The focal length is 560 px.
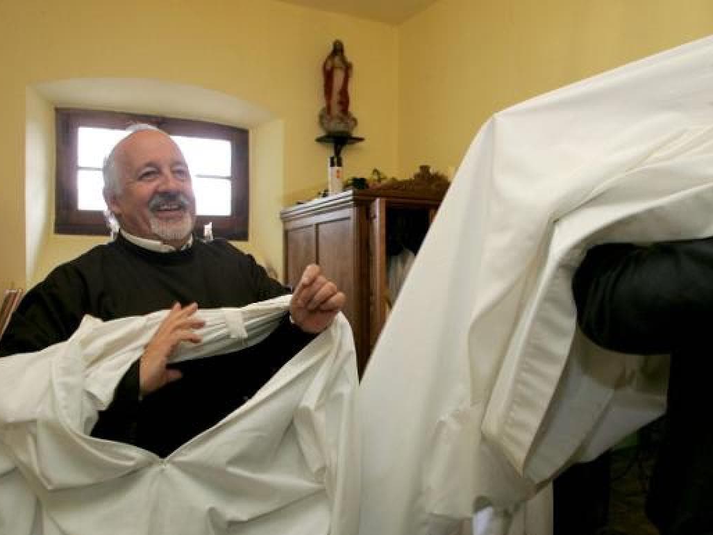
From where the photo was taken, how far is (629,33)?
6.73 ft

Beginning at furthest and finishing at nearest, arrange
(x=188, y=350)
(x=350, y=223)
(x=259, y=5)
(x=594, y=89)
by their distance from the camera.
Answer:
1. (x=259, y=5)
2. (x=350, y=223)
3. (x=188, y=350)
4. (x=594, y=89)

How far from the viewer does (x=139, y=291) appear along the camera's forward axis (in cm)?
144

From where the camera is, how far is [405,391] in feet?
3.31

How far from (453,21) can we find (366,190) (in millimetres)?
1150

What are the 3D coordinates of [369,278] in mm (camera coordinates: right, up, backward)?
(60, -51, -2509)

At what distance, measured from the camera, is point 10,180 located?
2551 mm

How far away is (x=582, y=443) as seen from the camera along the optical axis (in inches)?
39.1

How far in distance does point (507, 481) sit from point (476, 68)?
226 centimetres

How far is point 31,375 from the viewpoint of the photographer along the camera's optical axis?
1.00m

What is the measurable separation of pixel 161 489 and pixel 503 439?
0.62 meters

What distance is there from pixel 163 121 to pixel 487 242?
109 inches

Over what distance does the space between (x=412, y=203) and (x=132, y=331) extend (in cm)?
162

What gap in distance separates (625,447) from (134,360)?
196cm

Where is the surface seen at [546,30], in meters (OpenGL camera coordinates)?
(0.81, 1.01, -2.37)

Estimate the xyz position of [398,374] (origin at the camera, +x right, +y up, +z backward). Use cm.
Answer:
(8, -20, -102)

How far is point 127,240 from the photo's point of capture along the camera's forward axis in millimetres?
1543

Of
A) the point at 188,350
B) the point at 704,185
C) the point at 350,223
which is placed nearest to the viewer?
the point at 704,185

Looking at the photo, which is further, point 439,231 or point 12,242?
point 12,242

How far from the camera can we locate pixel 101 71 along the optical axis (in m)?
2.72

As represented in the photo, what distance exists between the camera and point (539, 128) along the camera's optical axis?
89 cm

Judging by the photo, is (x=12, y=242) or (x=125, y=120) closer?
(x=12, y=242)

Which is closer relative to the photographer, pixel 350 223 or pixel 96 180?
pixel 350 223
